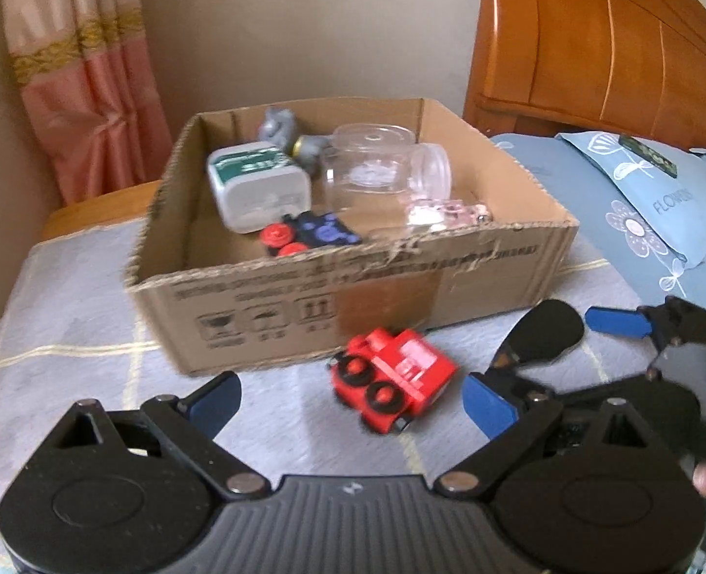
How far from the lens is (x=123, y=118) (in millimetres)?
455

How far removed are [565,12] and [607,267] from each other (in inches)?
27.30

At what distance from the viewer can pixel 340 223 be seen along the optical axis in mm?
228

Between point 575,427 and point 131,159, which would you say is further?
point 131,159

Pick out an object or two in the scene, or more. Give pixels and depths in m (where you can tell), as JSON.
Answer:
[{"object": "clear jar", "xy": [381, 168]}, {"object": "cardboard box", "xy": [479, 280], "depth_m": 0.195}, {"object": "red toy truck", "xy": [393, 387], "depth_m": 0.168}, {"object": "grey blanket", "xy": [74, 314], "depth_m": 0.213}, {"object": "white tub", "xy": [259, 185], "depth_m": 0.228}]

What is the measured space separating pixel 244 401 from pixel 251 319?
0.052 metres

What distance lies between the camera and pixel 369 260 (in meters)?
0.164

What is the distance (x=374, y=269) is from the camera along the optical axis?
16.8 cm

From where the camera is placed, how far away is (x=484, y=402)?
11.3 centimetres

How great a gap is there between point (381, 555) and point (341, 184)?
0.298 metres

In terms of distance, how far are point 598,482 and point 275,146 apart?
0.973 feet

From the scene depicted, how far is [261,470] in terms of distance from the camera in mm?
161

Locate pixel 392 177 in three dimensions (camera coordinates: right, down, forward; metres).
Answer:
(0.035, -0.095, 0.305)

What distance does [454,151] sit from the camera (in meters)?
0.326

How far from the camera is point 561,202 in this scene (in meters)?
0.541

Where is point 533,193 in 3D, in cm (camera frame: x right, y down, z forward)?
(12.5, -6.5, 22.4)

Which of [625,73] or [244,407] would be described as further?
[625,73]

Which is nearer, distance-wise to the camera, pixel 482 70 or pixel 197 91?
pixel 482 70
